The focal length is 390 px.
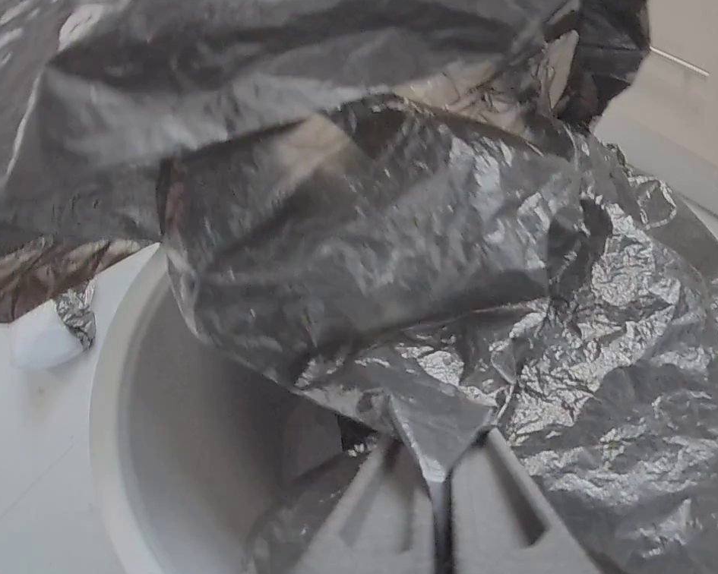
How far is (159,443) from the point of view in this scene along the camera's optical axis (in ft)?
0.487

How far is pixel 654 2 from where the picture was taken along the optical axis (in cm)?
30.7

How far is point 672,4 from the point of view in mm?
293

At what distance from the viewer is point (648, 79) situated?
0.384 meters

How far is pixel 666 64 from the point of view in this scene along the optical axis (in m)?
0.351

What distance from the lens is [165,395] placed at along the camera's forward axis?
0.536ft

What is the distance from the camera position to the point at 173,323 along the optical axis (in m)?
0.178

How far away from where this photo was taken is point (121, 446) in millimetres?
126

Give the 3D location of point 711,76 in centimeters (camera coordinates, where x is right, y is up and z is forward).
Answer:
(44.0, 24.5, 32.0)

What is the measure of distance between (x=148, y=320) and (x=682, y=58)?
59.6cm

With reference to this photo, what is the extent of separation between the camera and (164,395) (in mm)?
163

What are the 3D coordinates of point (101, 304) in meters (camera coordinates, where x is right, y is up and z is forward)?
(-0.289, -0.031, 0.419)

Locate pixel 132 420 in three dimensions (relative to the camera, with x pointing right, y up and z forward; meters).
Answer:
(-0.081, -0.050, 0.135)
